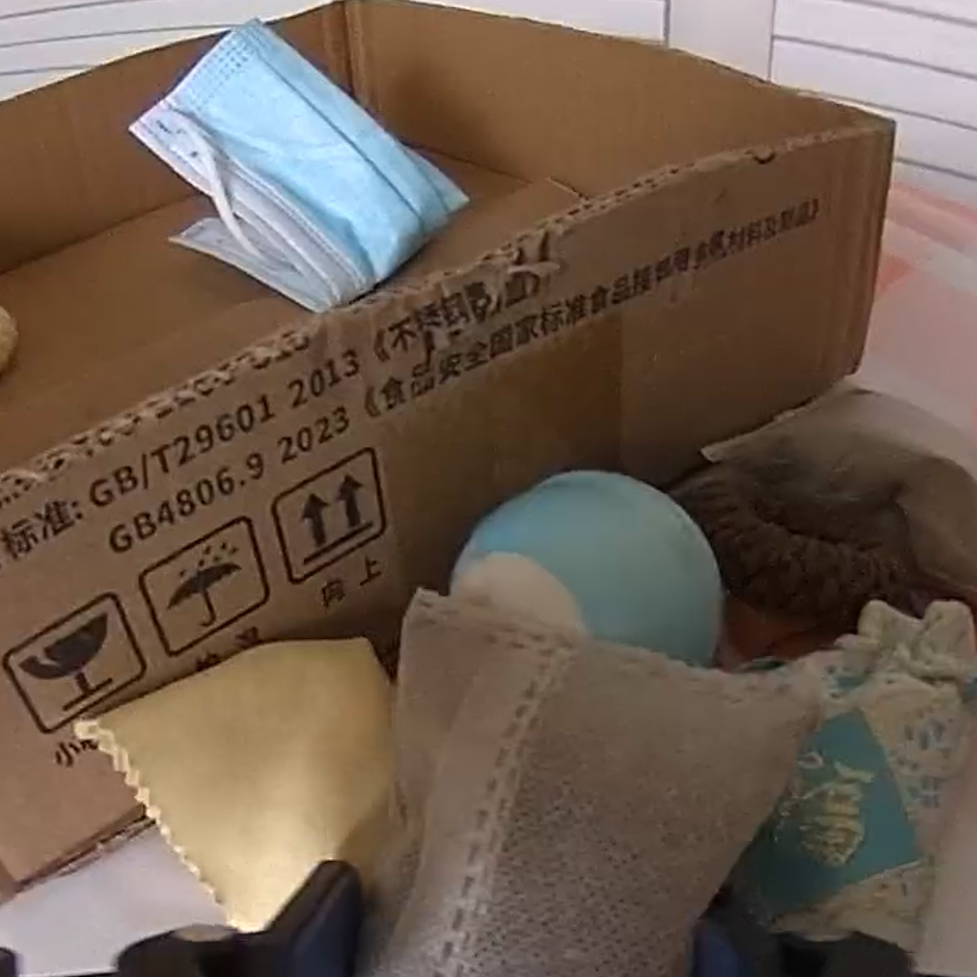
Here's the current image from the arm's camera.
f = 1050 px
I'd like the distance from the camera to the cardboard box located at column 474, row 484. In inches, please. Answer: Seen from the camera, the cardboard box located at column 474, row 484 lies at a depth of 7.5 in.
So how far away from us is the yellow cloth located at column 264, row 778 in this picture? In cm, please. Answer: The yellow cloth located at column 264, row 778 lies at roughly 16.0 cm from the camera.
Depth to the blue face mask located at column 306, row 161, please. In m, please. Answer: From where the picture was taken, the blue face mask located at column 306, row 161 is about 0.264 m away.
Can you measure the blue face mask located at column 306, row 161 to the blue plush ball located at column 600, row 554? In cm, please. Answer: The estimated distance from the blue plush ball located at column 600, row 554 to the blue face mask located at column 306, row 161 is 17.0 cm.
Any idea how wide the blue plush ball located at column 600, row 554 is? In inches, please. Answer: The blue plush ball located at column 600, row 554 measures 1.6 in across.
